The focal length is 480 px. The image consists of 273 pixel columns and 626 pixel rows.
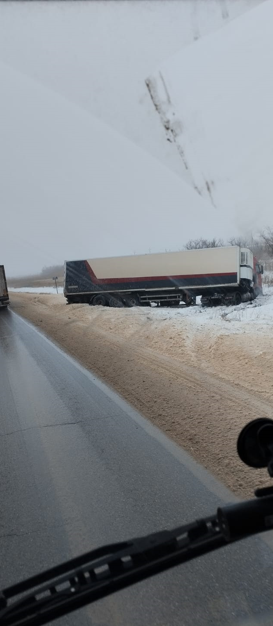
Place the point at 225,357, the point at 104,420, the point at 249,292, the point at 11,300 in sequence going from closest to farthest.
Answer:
1. the point at 104,420
2. the point at 225,357
3. the point at 249,292
4. the point at 11,300

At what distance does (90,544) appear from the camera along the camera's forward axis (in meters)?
3.30

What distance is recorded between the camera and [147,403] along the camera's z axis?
6.75 metres

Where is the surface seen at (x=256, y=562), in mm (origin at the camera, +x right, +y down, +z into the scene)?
(737, 1533, 2916)

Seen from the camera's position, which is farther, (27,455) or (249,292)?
(249,292)

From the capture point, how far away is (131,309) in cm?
2516

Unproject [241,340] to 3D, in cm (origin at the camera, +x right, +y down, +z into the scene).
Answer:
(232, 60, 1049)

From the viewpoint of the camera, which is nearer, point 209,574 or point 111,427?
point 209,574

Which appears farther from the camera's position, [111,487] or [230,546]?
[111,487]

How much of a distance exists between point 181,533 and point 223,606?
1.45 metres

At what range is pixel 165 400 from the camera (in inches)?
266

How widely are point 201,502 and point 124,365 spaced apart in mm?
5837

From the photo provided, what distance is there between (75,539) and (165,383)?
4.50 m

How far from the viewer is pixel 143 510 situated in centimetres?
370

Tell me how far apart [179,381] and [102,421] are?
2.07 m

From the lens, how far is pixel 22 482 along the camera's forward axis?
4.51m

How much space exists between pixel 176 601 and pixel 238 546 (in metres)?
0.68

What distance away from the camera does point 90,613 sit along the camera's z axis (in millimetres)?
2596

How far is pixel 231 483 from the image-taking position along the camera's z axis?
13.2ft

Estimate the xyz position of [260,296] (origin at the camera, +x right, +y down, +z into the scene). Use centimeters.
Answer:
(692, -90, 2657)

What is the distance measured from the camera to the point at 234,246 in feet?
84.2

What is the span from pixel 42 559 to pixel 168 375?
5.35 m

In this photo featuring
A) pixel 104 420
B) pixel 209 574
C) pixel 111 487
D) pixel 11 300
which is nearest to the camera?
pixel 209 574
